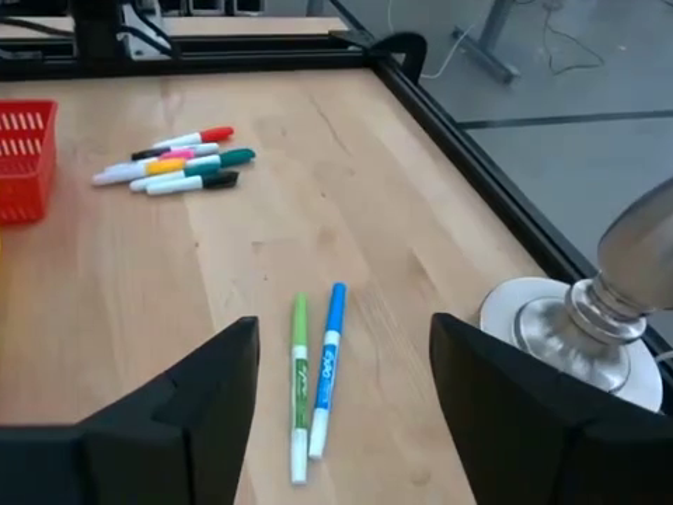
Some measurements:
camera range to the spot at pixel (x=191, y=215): 15.2 inches.
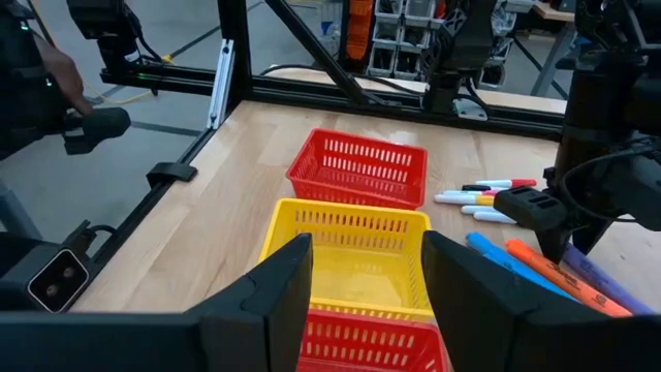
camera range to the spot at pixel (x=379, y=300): 12.6 inches.
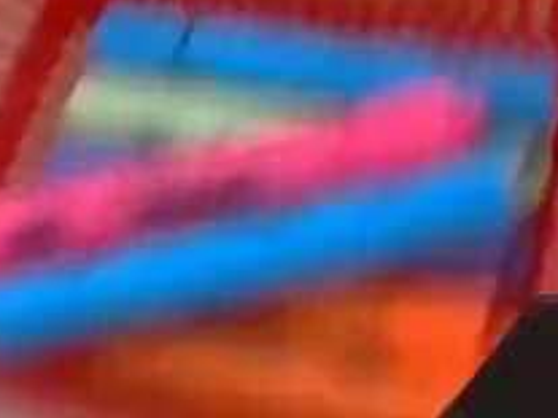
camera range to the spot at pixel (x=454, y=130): 7.5 inches.
